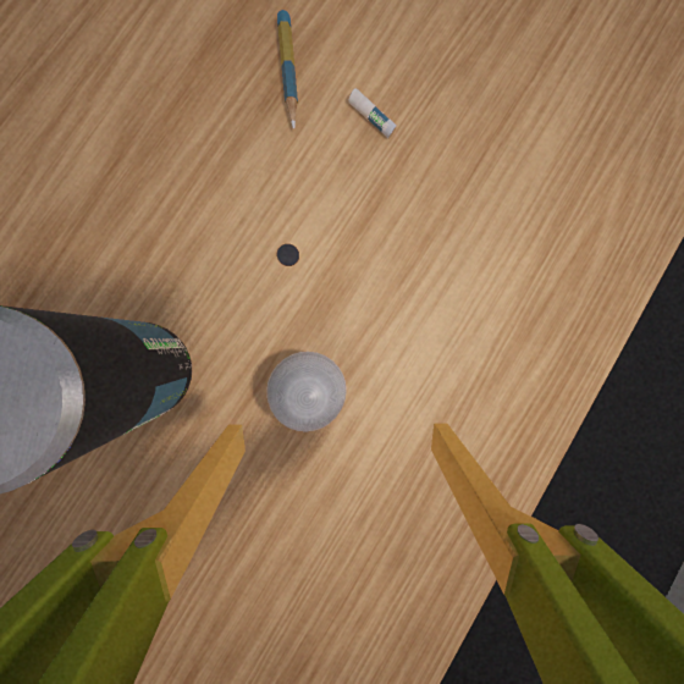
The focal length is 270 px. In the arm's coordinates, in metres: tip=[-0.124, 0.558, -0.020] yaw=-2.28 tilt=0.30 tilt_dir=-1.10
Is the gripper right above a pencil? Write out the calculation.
Pencil: pixel (287, 64)
Going straight down, the gripper lands at: (329, 409)
Error right in the image ≈ -0.029 m
Error up in the image ≈ 0.261 m
Image right, in the arm's axes = (cos(yaw), sin(yaw)) = (cos(-2.28), sin(-2.28)) = (-0.651, -0.759)
Image up, in the arm's axes = (-sin(yaw), cos(yaw)) = (0.759, -0.651)
Move = error right × image right + error up × image up = -0.029 × (-0.651, -0.759) + 0.261 × (0.759, -0.651) = (0.217, -0.148) m
Target = tip + move = (-0.124, 0.558) + (0.217, -0.148) = (0.093, 0.410) m
Length of the move = √(0.217² + (-0.148)²) = 0.263 m
Lined up (within 0.02 m)? 0.263 ≥ 0.02, so no
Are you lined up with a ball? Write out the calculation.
Ball: pixel (305, 391)
Going straight down, the gripper lands at: (329, 409)
Error right in the image ≈ -0.015 m
Error up in the image ≈ 0.013 m
Image right, in the arm's axes = (cos(yaw), sin(yaw)) = (cos(-2.28), sin(-2.28)) = (-0.651, -0.759)
Image up, in the arm's axes = (-sin(yaw), cos(yaw)) = (0.759, -0.651)
Move = error right × image right + error up × image up = -0.015 × (-0.651, -0.759) + 0.013 × (0.759, -0.651) = (0.020, 0.003) m
Target = tip + move = (-0.124, 0.558) + (0.020, 0.003) = (-0.104, 0.561) m
Length of the move = √(0.020² + 0.003²) = 0.02022 m
Lined up (within 0.02 m)? 0.02022 ≥ 0.02, so no
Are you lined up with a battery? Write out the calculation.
Battery: pixel (371, 112)
Going straight down, the gripper lands at: (329, 409)
Error right in the image ≈ 0.039 m
Error up in the image ≈ 0.231 m
Image right, in the arm's axes = (cos(yaw), sin(yaw)) = (cos(-2.28), sin(-2.28)) = (-0.651, -0.759)
Image up, in the arm's axes = (-sin(yaw), cos(yaw)) = (0.759, -0.651)
Move = error right × image right + error up × image up = 0.039 × (-0.651, -0.759) + 0.231 × (0.759, -0.651) = (0.150, -0.180) m
Target = tip + move = (-0.124, 0.558) + (0.150, -0.180) = (0.026, 0.378) m
Length of the move = √(0.150² + (-0.180)²) = 0.234 m
Lined up (within 0.02 m)? 0.234 ≥ 0.02, so no
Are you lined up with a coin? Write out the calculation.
Coin: pixel (288, 254)
Going straight down, the gripper lands at: (329, 409)
Error right in the image ≈ -0.029 m
Error up in the image ≈ 0.115 m
Image right, in the arm's axes = (cos(yaw), sin(yaw)) = (cos(-2.28), sin(-2.28)) = (-0.651, -0.759)
Image up, in the arm's axes = (-sin(yaw), cos(yaw)) = (0.759, -0.651)
Move = error right × image right + error up × image up = -0.029 × (-0.651, -0.759) + 0.115 × (0.759, -0.651) = (0.106, -0.053) m
Target = tip + move = (-0.124, 0.558) + (0.106, -0.053) = (-0.018, 0.505) m
Length of the move = √(0.106² + (-0.053)²) = 0.119 m
Lined up (within 0.02 m)? 0.119 ≥ 0.02, so no
